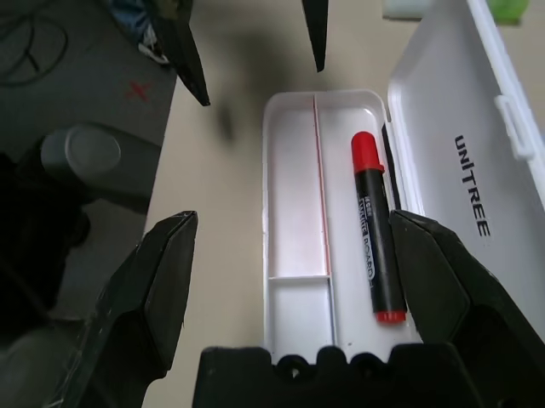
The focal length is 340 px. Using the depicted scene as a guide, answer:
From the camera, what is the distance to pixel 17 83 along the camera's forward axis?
4.172ft

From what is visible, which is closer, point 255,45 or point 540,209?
point 540,209

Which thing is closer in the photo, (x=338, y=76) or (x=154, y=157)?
(x=338, y=76)

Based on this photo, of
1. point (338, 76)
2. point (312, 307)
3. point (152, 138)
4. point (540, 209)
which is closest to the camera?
point (540, 209)

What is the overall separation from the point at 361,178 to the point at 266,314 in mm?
102

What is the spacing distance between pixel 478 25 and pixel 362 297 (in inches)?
5.74

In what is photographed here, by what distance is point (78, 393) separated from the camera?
58mm

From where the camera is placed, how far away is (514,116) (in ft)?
0.400

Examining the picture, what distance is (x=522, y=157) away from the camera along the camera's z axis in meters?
0.116

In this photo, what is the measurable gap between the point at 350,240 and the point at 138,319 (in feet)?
0.508

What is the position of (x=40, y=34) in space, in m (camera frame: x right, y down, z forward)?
(-0.932, -0.707, 1.378)

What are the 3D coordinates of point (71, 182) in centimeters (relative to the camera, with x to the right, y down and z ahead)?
(-22.0, -2.6, 37.7)

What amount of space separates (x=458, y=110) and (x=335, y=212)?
0.088 m

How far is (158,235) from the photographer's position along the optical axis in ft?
0.319

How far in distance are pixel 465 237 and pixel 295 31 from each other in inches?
8.55

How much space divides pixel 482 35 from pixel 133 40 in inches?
55.26

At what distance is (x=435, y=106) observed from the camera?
18.8 cm

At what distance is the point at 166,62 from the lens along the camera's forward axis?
126.1 centimetres

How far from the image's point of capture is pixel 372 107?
0.799 ft

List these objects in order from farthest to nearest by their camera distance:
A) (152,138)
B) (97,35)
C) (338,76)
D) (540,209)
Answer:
1. (97,35)
2. (152,138)
3. (338,76)
4. (540,209)

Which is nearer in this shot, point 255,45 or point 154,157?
point 255,45

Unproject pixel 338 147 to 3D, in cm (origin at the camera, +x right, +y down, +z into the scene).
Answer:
(5.0, -4.0, 23.3)

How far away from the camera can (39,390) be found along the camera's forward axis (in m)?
0.301
